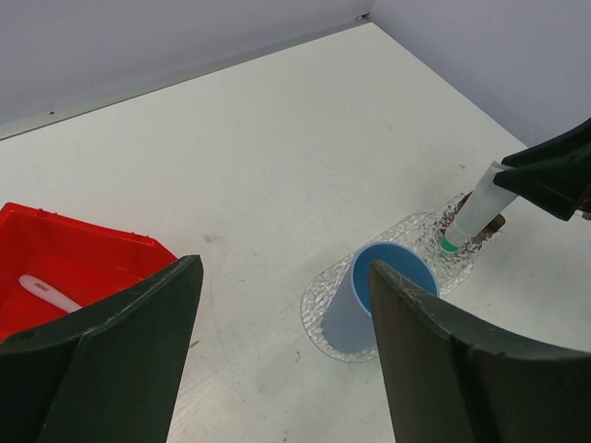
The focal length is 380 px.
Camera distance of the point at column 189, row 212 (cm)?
48.4 cm.
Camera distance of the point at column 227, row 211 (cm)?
49.9 cm.
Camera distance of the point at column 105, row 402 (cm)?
7.8 cm.
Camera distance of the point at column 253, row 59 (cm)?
67.9 cm.
